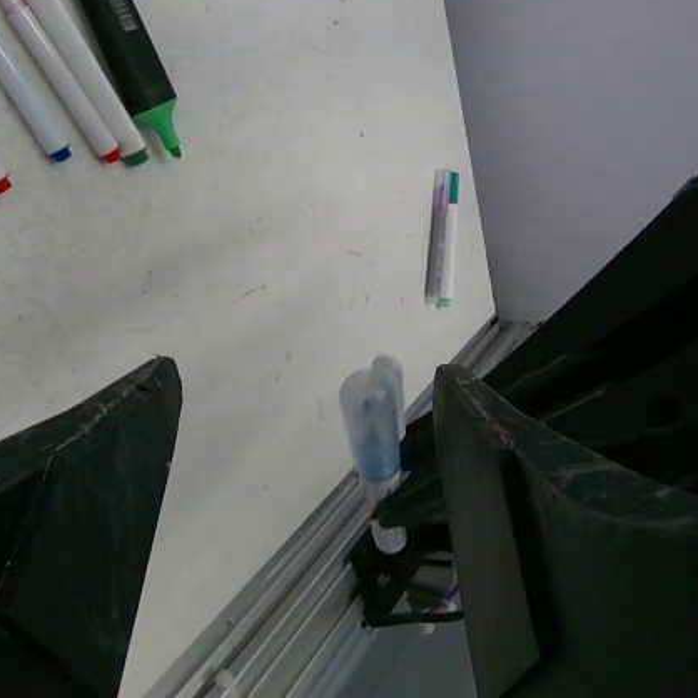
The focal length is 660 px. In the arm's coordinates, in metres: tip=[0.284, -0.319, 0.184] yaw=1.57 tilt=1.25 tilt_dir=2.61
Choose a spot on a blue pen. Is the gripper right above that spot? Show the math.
Blue pen: pixel (35, 112)
Spot straight below the gripper: (302, 377)
Gap right in the image ≈ 0.029 m (as if seen from straight overhead; perspective puts the point's pixel left of the landing spot)
Gap up in the image ≈ 0.104 m
Image right, in the arm's axes = (cos(yaw), sin(yaw)) = (cos(1.57), sin(1.57)) = (0.001, 1.000)
Image up, in the arm's axes = (-sin(yaw), cos(yaw)) = (-1.000, 0.001)
Move = gap right × image right + gap up × image up = 0.029 × (0.001, 1.000) + 0.104 × (-1.000, 0.001) = (-0.104, 0.029) m
Goal = tip + move = (0.284, -0.319) + (-0.104, 0.029) = (0.180, -0.290) m
Length of the move = √((-0.104)² + 0.029²) = 0.108 m
Lined up (within 0.02 m)? 0.108 ≥ 0.02, so no
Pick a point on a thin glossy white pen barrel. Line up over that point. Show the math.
Thin glossy white pen barrel: pixel (89, 121)
Spot straight below the gripper: (302, 377)
Gap right in the image ≈ 0.054 m (as if seen from straight overhead; perspective puts the point's pixel left of the landing spot)
Gap up in the image ≈ 0.108 m
Image right, in the arm's axes = (cos(yaw), sin(yaw)) = (cos(1.57), sin(1.57)) = (0.001, 1.000)
Image up, in the arm's axes = (-sin(yaw), cos(yaw)) = (-1.000, 0.001)
Move = gap right × image right + gap up × image up = 0.054 × (0.001, 1.000) + 0.108 × (-1.000, 0.001) = (-0.108, 0.054) m
Goal = tip + move = (0.284, -0.319) + (-0.108, 0.054) = (0.176, -0.265) m
Length of the move = √((-0.108)² + 0.054²) = 0.121 m
Lined up before moving (within 0.02 m)? 0.121 ≥ 0.02, so no
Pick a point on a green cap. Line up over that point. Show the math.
Green cap: pixel (159, 117)
Spot straight below the gripper: (302, 377)
Gap right in the image ≈ 0.088 m (as if seen from straight overhead; perspective puts the point's pixel left of the landing spot)
Gap up in the image ≈ 0.118 m
Image right, in the arm's axes = (cos(yaw), sin(yaw)) = (cos(1.57), sin(1.57)) = (0.001, 1.000)
Image up, in the arm's axes = (-sin(yaw), cos(yaw)) = (-1.000, 0.001)
Move = gap right × image right + gap up × image up = 0.088 × (0.001, 1.000) + 0.118 × (-1.000, 0.001) = (-0.118, 0.088) m
Goal = tip + move = (0.284, -0.319) + (-0.118, 0.088) = (0.166, -0.231) m
Length of the move = √((-0.118)² + 0.088²) = 0.147 m
Lined up before moving (within 0.02 m)? 0.147 ≥ 0.02, so no
